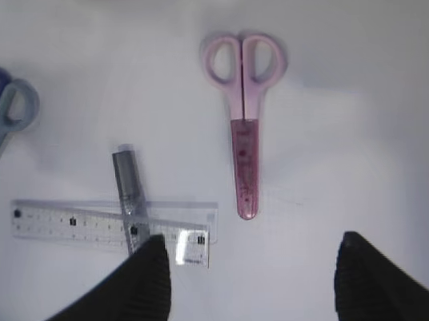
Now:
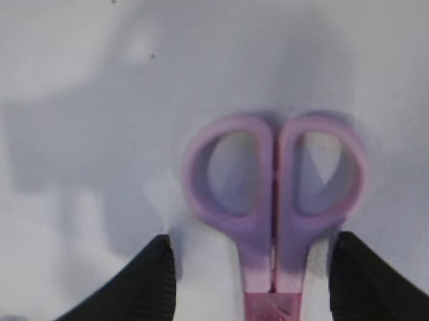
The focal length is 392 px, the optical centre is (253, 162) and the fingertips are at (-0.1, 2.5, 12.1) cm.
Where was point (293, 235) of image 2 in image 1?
[252, 89]
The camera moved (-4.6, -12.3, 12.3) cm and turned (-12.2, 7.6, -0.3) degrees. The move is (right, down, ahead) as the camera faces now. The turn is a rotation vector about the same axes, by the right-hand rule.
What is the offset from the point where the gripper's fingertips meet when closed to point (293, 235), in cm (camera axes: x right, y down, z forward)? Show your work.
Match in image 1: (252, 89)
Lens distortion: small
Without the rotation = (252, 89) rotated by (12.2, -7.6, 0.3) degrees = (198, -4)
Shift in y = -4 - 235 = -239 px
Pixels from centre = -4 - 162 = -166 px
Depth = (focal length × move down - pixels from centre × move ahead) / shift = (392 × (-12.3) - (-166) × 12.3) / (-239) = (-4821.6 - (-2041.8)) / (-239) = -2779.8 / (-239) = 11.6 cm
Right of the camera = (x - centre x) × depth / focal length = (293 - 253) × 11.6 / 392 = 1.2 cm
Down from the camera = (y - centre y) × depth / focal length = (235 - 162) × 11.6 / 392 = 2.2 cm
Offset = (right, down, depth) - fingertips = (1.2, 2.2, 11.6) - (-0.1, 2.5, 12.1) = (1.3, -0.3, -0.5) cm
Between the fingers? yes
